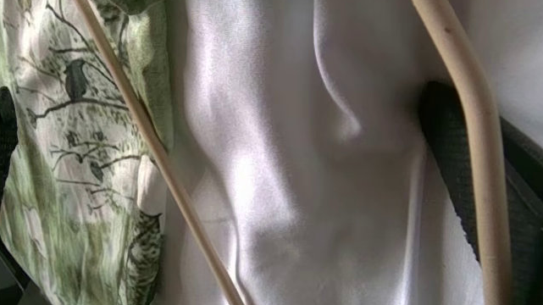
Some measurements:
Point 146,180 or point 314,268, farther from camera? Of the two, point 146,180 and point 314,268, the farther is point 146,180.
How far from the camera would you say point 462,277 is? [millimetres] The picture puts point 462,277 at a depth of 107mm.
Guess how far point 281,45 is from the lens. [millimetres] Point 281,45 sits 110mm from the camera.
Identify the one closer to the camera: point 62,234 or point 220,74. Weighing point 62,234 against point 220,74 for camera distance, the nearer is point 220,74.
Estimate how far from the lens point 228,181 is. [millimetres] Point 228,181 is at a depth of 143mm.
